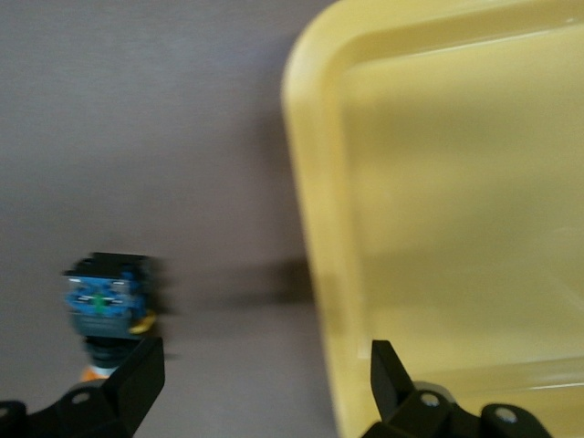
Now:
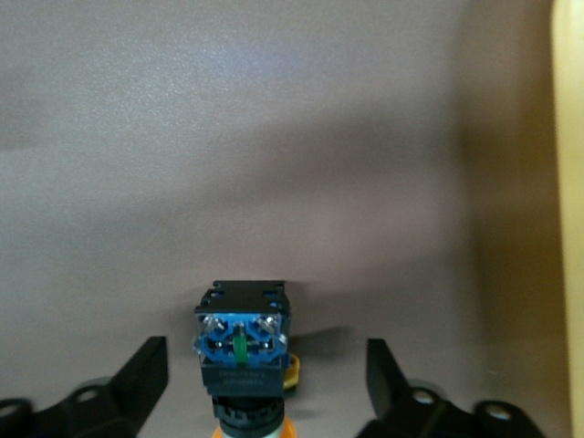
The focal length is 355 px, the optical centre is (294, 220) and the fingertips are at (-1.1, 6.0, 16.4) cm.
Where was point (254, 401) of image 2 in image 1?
[112, 341]
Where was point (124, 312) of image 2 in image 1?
[23, 270]
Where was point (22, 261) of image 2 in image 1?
out of view
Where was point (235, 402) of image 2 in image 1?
[100, 341]
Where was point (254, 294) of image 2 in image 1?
[113, 264]
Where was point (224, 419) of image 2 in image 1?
[90, 352]
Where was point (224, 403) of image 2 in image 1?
[91, 341]
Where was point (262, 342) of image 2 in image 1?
[114, 299]
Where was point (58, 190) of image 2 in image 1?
out of view
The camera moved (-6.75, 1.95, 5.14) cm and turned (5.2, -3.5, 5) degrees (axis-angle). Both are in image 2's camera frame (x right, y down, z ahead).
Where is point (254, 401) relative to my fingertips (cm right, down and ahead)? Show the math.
In image 1: (112, 341)
Lens distortion: small
Without the rotation = (112, 341) rotated by (-5.2, 3.5, -5) degrees = (145, 389)
Parallax in x = 145 - 254 = -109 px
Pixels from centre = 145 - 294 = -149 px
Depth = (focal length * move right - pixels from centre * move ahead) / parallax = (355 * (-6.75) - (-149) * 5.14) / (-109) = (-2396.25 - (-765.86)) / (-109) = -1630.39 / (-109) = 15.0 cm
Right of the camera ~ -1.7 cm
Down from the camera ~ 7.8 cm
From the fingertips = (right, down, depth) - fingertips = (-1.7, 7.8, 15.0) - (-1.1, 6.0, 16.4) = (-0.6, 1.8, -1.4) cm
Between the fingers? maybe
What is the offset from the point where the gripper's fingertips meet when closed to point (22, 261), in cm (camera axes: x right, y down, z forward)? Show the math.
In image 1: out of view, so can't triangulate
Estimated depth ~ 16.3 cm
Right of the camera ~ -12.7 cm
Down from the camera ~ 1.9 cm
From the fingertips = (right, down, depth) - fingertips = (-12.7, 1.9, 16.3) - (-1.1, 6.0, 16.4) = (-11.6, -4.1, -0.1) cm
Between the fingers? no
